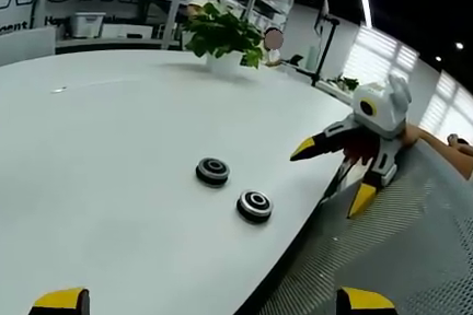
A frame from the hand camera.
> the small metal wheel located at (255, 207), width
1.6 inches.
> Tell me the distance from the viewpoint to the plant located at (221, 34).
30.0 inches.
